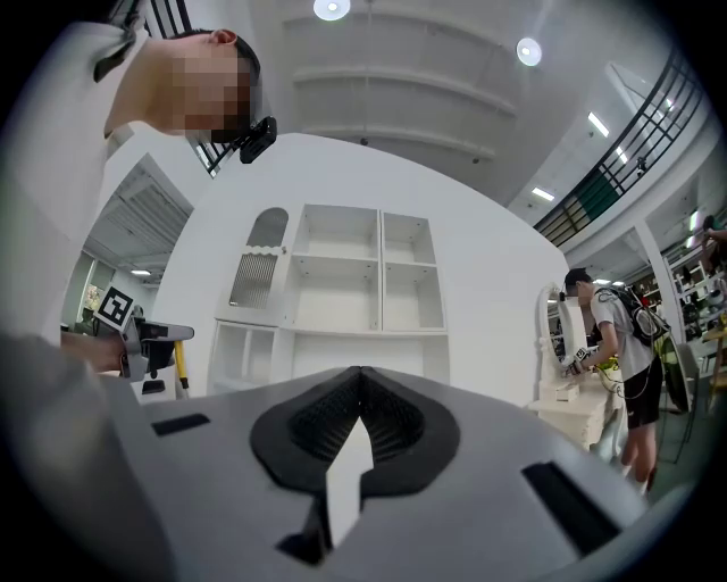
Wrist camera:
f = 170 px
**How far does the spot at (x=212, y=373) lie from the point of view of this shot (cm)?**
about 50.6 centimetres

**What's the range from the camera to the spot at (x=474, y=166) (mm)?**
about 3794 millimetres

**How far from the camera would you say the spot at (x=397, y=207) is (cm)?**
about 120.3 centimetres

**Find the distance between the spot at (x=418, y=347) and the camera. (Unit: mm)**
about 888 millimetres

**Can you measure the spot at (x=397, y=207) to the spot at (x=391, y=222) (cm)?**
about 36.1 centimetres

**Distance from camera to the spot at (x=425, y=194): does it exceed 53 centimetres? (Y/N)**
Y

